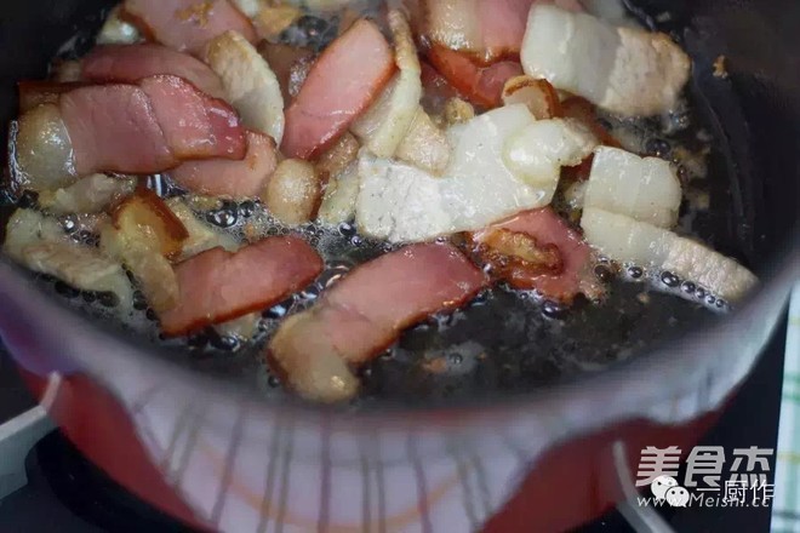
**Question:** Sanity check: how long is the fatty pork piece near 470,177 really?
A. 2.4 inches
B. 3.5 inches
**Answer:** A. 2.4 inches

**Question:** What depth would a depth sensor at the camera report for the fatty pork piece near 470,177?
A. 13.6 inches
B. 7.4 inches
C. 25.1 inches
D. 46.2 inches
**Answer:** A. 13.6 inches

